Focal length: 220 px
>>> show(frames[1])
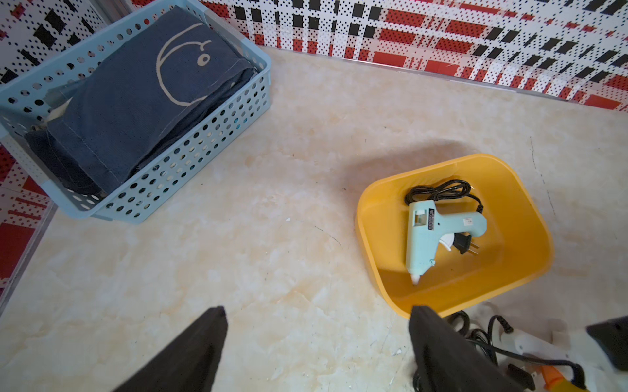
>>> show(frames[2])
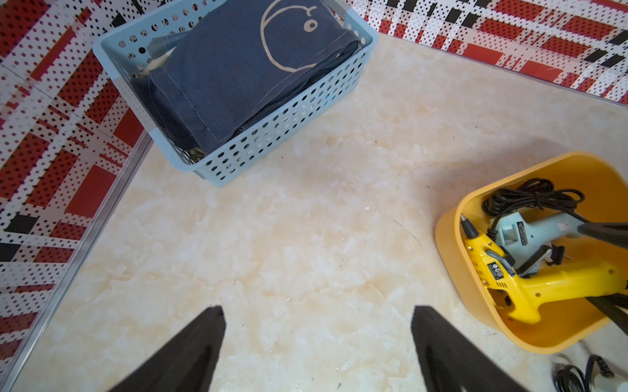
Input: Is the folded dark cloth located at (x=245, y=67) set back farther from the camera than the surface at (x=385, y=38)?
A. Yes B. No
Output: B
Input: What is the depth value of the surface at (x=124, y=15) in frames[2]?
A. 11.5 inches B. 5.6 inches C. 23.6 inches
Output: A
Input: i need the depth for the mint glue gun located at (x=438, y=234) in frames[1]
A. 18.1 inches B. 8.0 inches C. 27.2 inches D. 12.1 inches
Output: D
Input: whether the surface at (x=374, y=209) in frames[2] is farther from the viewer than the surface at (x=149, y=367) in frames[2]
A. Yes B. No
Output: A
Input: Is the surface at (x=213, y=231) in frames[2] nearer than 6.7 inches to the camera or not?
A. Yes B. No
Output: B
